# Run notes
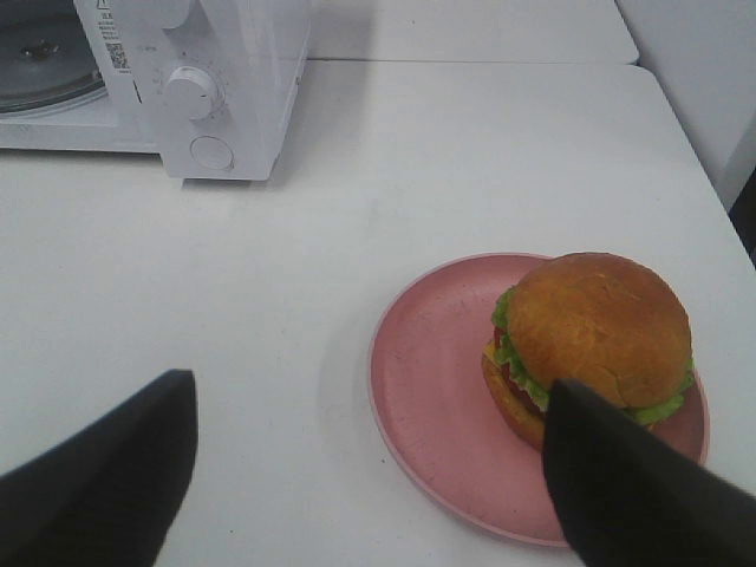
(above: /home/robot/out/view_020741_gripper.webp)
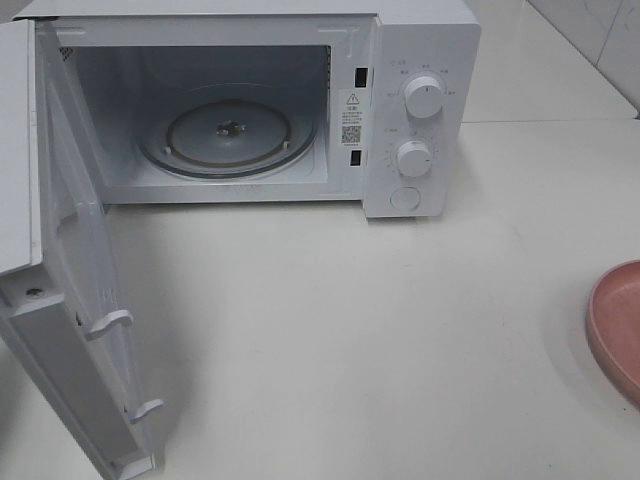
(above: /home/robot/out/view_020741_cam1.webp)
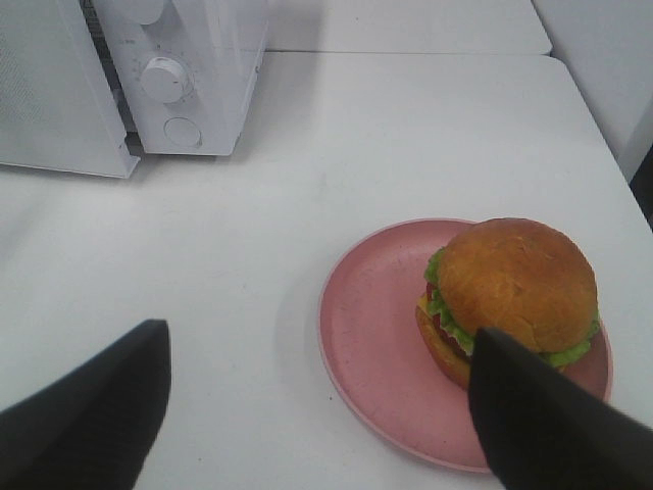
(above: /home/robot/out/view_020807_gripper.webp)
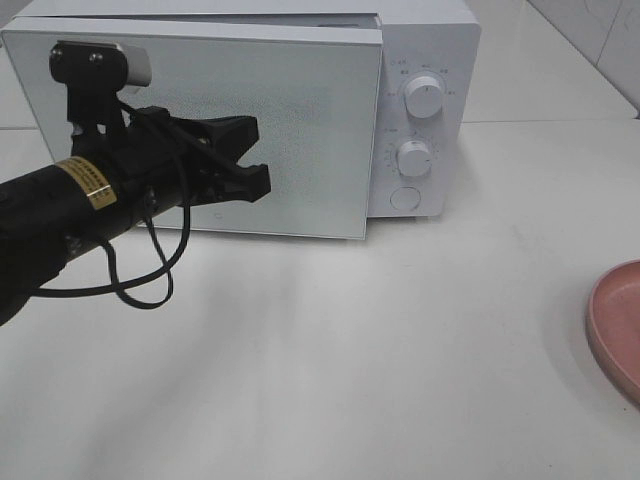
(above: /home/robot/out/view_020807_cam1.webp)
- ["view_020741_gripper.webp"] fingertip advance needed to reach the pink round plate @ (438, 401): 0.22 metres
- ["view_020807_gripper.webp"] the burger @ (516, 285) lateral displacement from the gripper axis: right by 0.11 metres
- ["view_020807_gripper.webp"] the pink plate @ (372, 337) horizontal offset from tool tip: right by 0.03 metres
